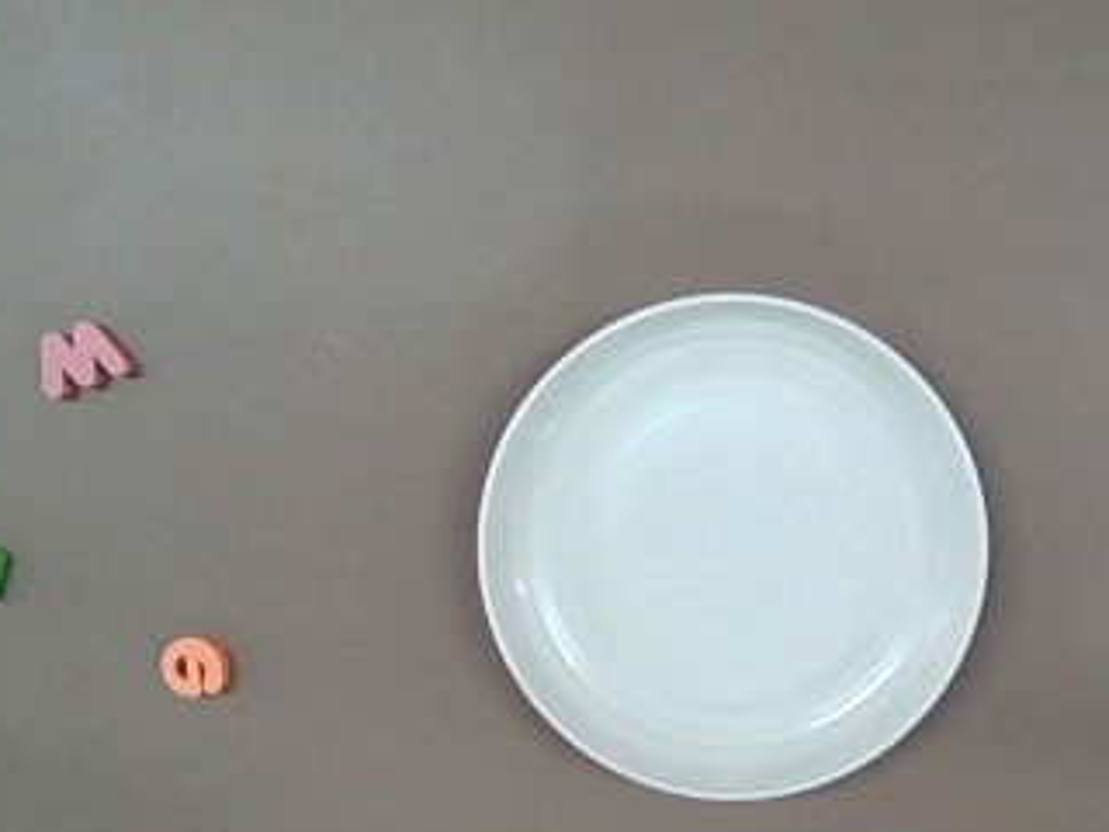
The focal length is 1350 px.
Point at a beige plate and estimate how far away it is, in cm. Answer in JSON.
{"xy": [736, 546], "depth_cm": 54.2}
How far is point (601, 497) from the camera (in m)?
0.538
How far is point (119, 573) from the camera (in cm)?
55.3
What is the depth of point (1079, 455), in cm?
53.6
